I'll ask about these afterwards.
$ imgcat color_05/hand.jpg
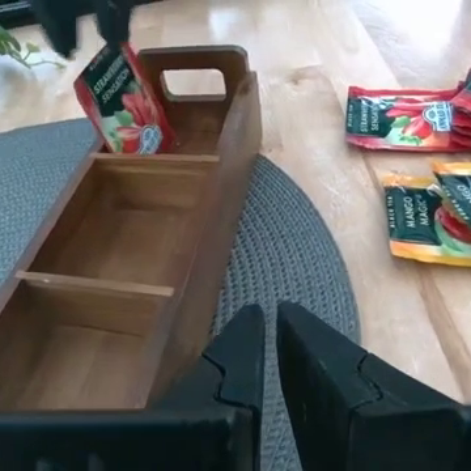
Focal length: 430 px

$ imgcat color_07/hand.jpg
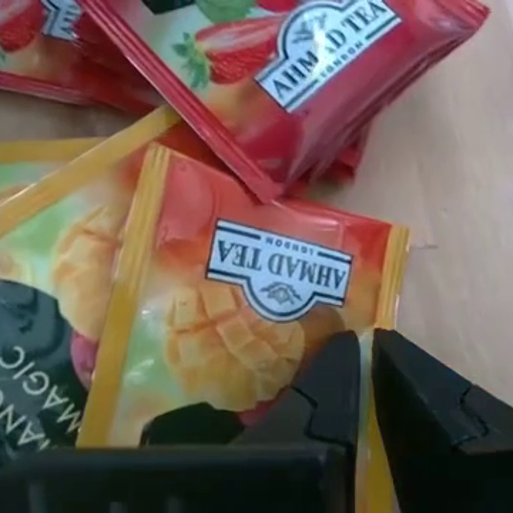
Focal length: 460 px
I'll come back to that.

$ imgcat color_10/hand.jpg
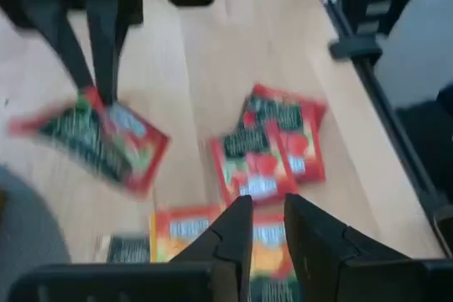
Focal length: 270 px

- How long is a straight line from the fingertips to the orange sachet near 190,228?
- 13.6 cm.
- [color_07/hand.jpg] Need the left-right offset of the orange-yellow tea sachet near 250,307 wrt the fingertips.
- 2.3 cm left.
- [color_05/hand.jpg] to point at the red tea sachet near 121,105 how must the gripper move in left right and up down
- 6.8 cm left, 4.6 cm up.
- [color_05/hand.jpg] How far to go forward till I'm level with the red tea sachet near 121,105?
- 14.7 cm.
